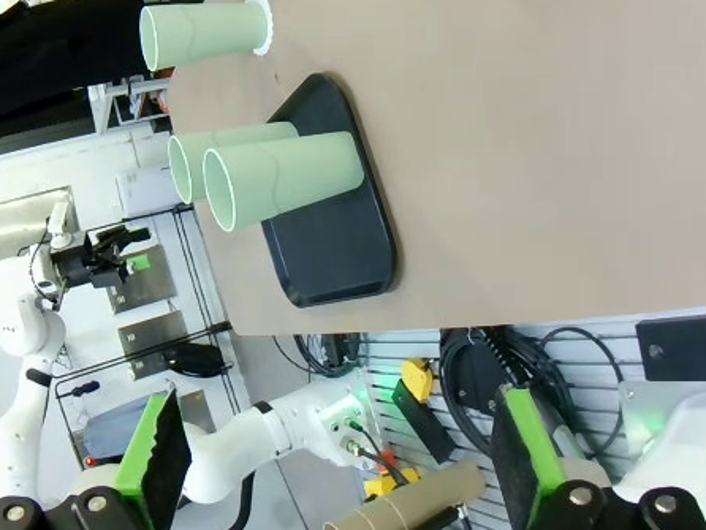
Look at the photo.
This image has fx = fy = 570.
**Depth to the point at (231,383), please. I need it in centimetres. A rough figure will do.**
About 445 cm.

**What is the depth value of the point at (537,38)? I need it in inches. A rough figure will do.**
About 15 in.

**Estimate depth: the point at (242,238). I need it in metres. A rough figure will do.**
About 1.02 m.

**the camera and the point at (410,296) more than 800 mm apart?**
No.

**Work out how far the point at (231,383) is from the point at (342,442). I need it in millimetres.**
About 3558 mm.

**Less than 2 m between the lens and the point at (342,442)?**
Yes.

